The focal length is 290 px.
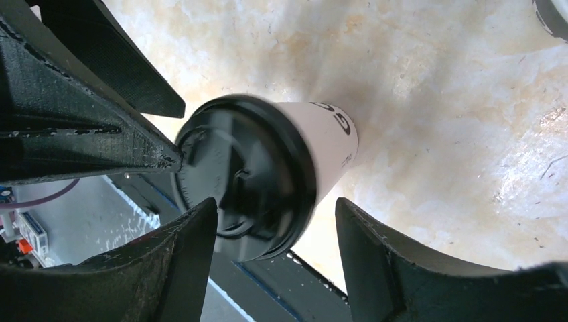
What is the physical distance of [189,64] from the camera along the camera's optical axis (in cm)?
30.2

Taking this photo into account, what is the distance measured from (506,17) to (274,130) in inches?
6.03

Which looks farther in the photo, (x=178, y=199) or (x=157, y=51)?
(x=157, y=51)

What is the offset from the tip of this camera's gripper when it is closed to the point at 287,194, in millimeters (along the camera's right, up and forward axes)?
(5, 7, -23)

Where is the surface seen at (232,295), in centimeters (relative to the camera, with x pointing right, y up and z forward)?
(-6.5, -16.4, 35.8)

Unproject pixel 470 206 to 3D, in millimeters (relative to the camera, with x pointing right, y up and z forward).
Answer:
(130, -30, 200)

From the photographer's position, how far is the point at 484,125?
0.601 feet

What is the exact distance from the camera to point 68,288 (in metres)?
0.045

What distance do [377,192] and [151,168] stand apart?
168mm

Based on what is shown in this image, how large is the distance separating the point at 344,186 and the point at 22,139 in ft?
0.678

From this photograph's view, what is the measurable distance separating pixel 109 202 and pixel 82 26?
37.6cm

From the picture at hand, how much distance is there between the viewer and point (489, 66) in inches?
6.86

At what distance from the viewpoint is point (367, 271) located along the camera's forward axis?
0.095 m

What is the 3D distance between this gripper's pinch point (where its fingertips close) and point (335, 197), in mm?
116

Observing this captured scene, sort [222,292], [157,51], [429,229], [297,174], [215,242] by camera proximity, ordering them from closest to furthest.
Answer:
[297,174] → [215,242] → [429,229] → [157,51] → [222,292]

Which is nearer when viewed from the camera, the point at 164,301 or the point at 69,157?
the point at 164,301

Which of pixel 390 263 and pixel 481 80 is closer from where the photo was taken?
pixel 390 263

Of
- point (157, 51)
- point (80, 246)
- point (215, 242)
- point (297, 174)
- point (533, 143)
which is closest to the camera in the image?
point (297, 174)

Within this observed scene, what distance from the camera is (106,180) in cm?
44.7

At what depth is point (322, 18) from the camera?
0.219m

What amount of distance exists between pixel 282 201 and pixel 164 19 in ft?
0.903

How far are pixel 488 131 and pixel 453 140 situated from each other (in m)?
0.020

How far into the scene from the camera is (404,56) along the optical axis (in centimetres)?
19.6

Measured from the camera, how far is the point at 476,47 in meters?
0.175

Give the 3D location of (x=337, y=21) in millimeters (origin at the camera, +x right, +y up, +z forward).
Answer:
(39, 105, 214)

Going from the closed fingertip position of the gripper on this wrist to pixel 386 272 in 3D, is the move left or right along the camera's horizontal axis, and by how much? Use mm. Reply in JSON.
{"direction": "right", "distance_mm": 32}

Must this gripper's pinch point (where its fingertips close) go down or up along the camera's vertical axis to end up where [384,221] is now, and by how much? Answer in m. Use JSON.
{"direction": "down", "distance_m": 0.027}
